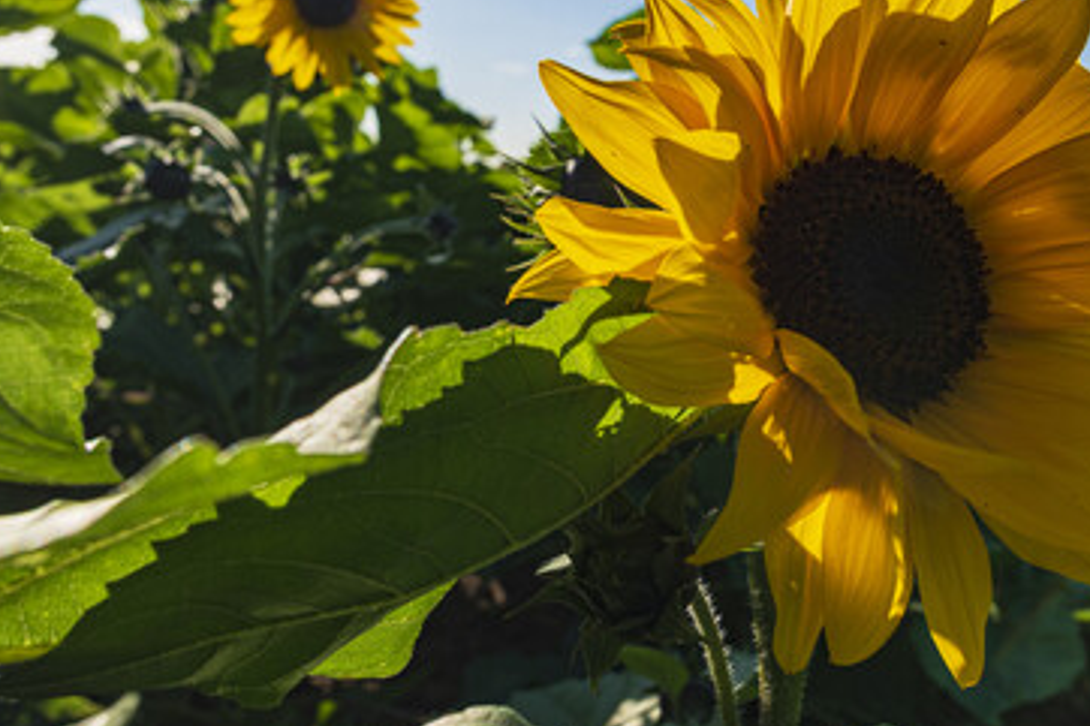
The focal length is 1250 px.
- straight-line distance the yellow petal near column 1019, row 489 to the large green leaf near column 374, row 519: 5.0 inches
- viewer distance to the yellow petal near column 1019, row 489: 9.8 inches
